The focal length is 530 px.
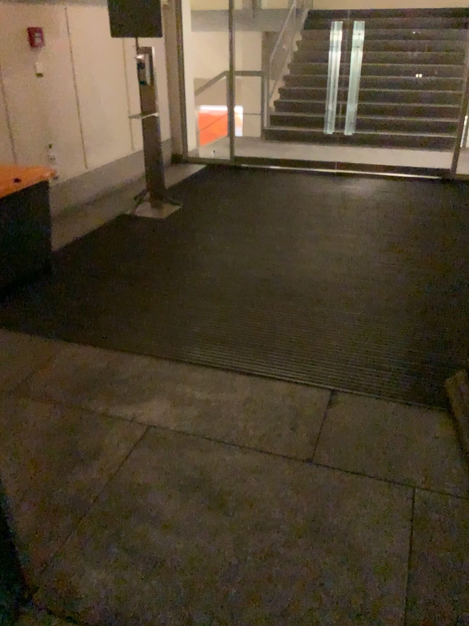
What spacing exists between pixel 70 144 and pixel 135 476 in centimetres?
366

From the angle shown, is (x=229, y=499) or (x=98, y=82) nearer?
(x=229, y=499)

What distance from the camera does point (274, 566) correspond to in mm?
1614

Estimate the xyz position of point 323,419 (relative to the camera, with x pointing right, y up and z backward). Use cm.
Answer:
(37, -44, -222)

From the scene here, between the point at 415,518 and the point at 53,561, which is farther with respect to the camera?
the point at 415,518

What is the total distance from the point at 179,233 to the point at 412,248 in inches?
71.3

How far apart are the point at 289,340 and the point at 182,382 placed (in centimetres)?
65

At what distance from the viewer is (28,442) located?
2.11 meters

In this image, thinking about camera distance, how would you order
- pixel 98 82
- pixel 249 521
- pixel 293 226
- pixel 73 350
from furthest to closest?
pixel 98 82
pixel 293 226
pixel 73 350
pixel 249 521

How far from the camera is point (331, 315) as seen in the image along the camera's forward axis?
10.00ft

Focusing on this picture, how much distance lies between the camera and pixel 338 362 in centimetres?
261

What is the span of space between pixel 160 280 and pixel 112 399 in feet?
4.27

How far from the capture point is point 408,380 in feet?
8.11

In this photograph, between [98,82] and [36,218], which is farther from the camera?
[98,82]

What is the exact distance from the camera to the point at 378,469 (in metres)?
1.96

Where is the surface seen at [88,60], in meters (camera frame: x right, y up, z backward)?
(-1.32, 2.27, -4.75)

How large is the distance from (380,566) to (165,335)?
63.6 inches

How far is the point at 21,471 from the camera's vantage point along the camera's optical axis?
196cm

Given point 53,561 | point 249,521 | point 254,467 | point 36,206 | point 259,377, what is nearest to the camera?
point 53,561

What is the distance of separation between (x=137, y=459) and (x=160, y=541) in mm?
385

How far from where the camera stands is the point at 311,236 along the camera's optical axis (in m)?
4.22

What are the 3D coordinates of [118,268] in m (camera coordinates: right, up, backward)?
(-0.81, 0.31, -3.70)

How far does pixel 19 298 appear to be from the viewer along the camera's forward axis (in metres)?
3.27
